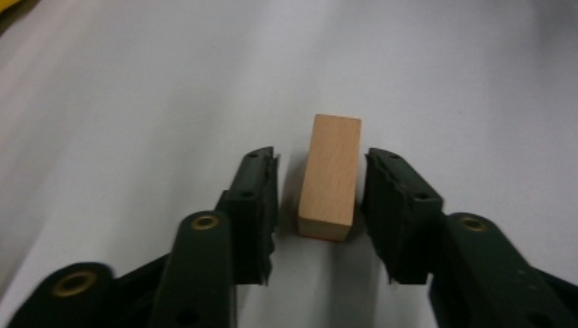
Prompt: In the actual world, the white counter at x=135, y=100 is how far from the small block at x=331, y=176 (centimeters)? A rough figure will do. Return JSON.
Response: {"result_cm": 10}

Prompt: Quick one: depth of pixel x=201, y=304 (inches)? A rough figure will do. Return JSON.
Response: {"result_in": 2}

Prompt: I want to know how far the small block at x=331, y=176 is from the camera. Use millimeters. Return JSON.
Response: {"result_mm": 89}

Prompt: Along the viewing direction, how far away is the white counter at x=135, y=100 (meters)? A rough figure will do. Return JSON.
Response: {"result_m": 0.14}

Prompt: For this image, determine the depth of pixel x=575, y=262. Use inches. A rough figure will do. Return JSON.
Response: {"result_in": 4}

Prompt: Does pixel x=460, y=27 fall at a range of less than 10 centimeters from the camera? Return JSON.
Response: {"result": false}

